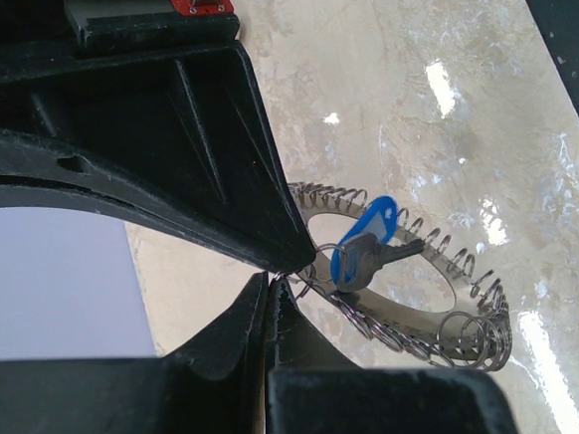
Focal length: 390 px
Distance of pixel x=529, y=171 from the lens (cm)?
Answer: Approx. 33.4 cm.
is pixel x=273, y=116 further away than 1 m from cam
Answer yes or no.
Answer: No.
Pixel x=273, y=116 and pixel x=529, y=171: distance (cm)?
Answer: Approx. 30.2 cm.
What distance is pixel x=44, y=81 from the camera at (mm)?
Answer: Approx. 99 mm.
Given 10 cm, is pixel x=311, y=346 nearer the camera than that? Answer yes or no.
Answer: Yes.
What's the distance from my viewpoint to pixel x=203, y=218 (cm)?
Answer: Approx. 12.1 cm.
